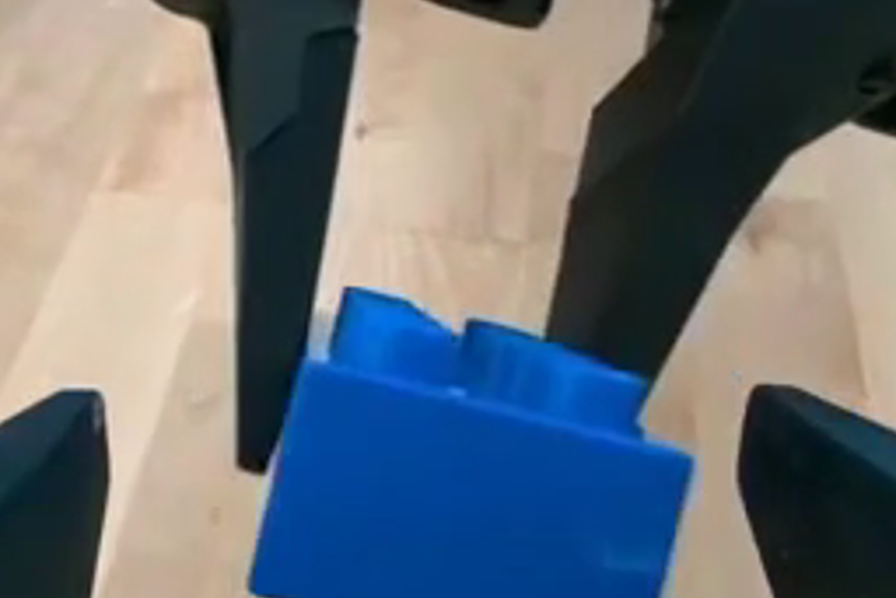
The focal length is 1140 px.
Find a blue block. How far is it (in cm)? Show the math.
Location: (477, 491)
Opposite edges: (285, 436), (676, 533)
Span in pixels = √((676 − 285)² + (533 − 436)²) = 403 px
Actual span ≈ 3.4 cm
Depth = focal length × actual span / span in pixels = 1140 × 3.4 / 403 = 9.6 cm
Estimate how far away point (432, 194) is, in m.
0.362
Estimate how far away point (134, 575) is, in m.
0.271
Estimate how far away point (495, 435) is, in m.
0.095
